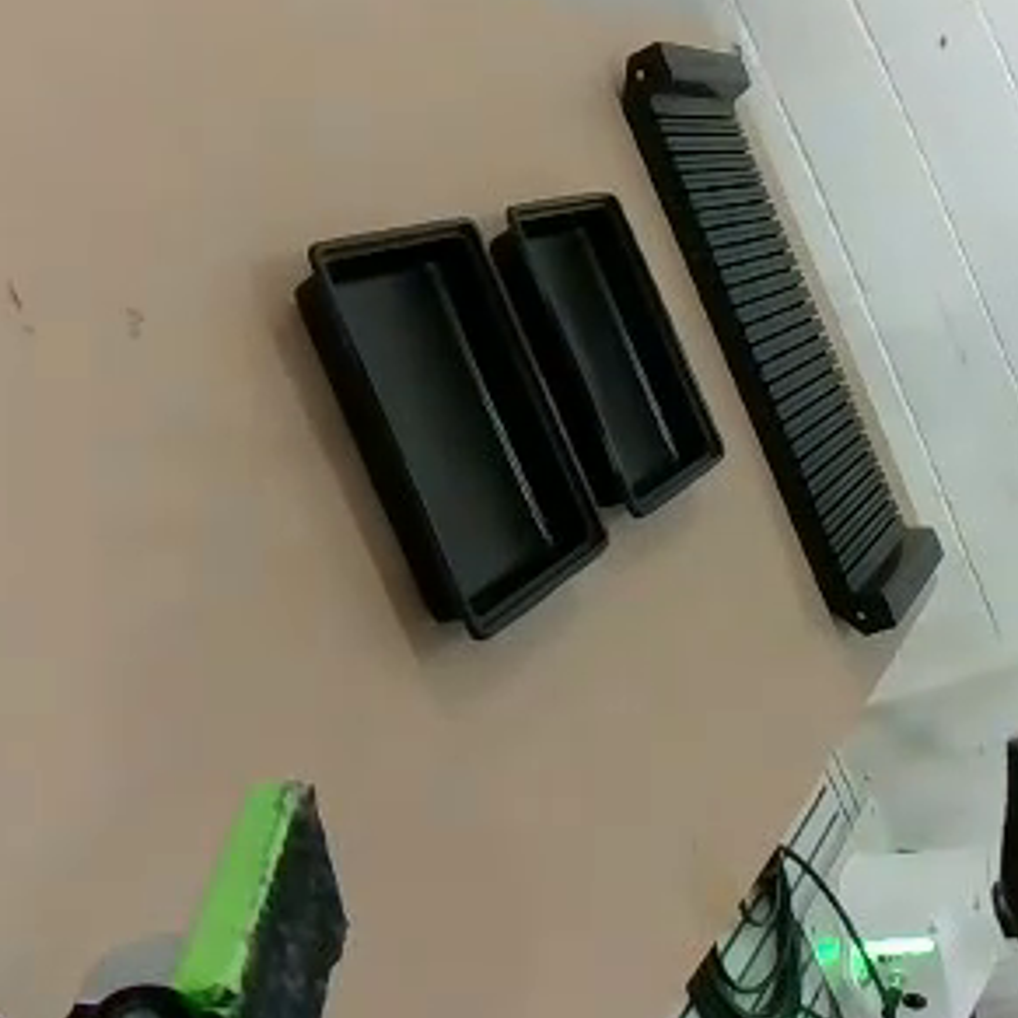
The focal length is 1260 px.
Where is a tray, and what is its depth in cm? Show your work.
Position in the image: (407, 316)
Endpoints: (374, 236), (529, 607)
Size in pixels = √((529 - 374)² + (607 - 236)²) = 402 px
True size ≈ 19.0 cm
Distance = focal length × true size / size in pixels = 1260 × 19.0 / 402 = 59.6 cm
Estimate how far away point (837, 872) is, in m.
1.077
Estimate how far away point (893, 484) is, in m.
1.170
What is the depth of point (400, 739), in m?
0.514
